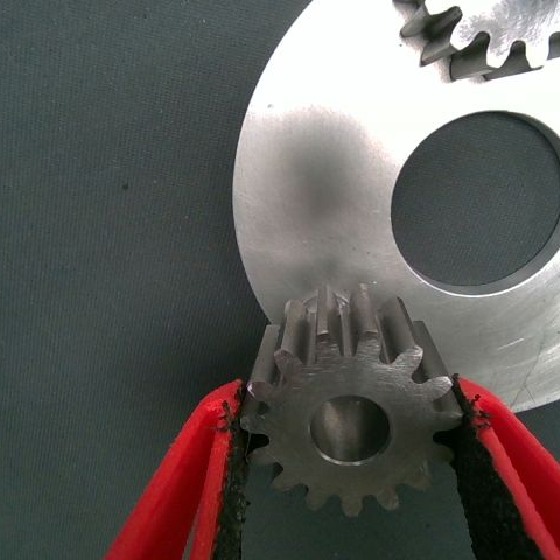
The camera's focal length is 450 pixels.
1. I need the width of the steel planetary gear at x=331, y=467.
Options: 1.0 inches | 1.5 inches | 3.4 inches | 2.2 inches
1.5 inches
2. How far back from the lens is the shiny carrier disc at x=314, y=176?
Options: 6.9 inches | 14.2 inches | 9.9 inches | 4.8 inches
4.8 inches
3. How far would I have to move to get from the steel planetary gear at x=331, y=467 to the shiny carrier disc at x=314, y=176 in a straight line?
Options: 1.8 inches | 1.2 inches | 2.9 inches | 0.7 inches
2.9 inches
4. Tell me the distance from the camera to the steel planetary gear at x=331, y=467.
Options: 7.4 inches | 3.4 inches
3.4 inches
